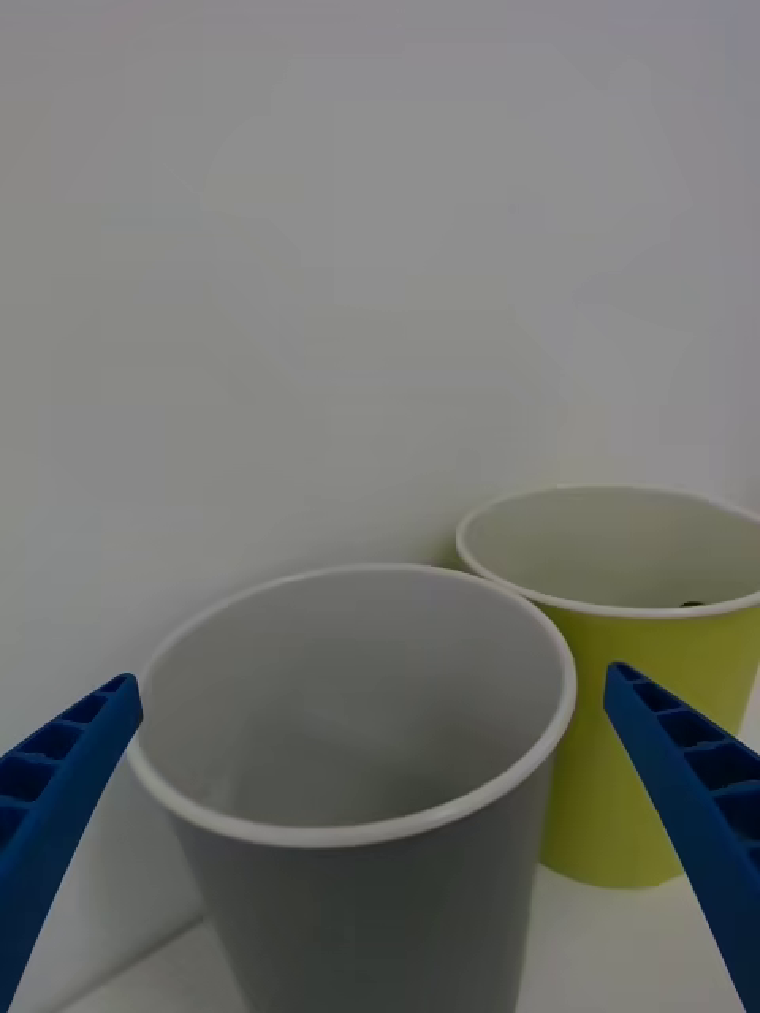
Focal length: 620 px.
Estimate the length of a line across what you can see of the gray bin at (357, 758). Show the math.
Actual size ≈ 15.9 cm
Opposite edges: (144, 789), (548, 789)
Size in the image = 548 - 144 = 404 px
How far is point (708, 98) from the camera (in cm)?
50.6
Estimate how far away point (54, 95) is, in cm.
27.6
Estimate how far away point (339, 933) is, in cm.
23.4
